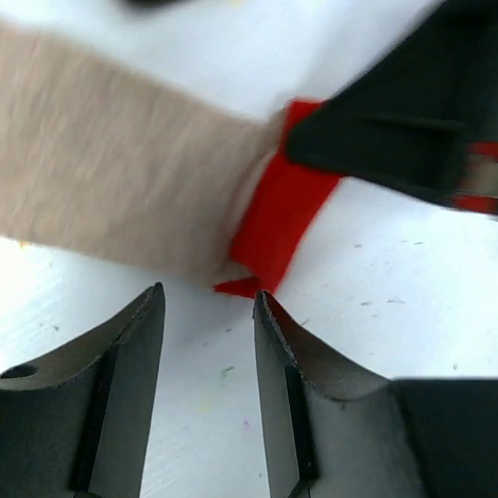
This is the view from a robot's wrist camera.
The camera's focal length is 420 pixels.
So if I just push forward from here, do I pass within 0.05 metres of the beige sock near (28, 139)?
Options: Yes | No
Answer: No
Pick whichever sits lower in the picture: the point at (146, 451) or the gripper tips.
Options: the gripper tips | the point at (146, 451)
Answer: the point at (146, 451)
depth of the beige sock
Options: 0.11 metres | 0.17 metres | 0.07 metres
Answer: 0.17 metres
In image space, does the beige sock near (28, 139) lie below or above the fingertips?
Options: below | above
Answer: above
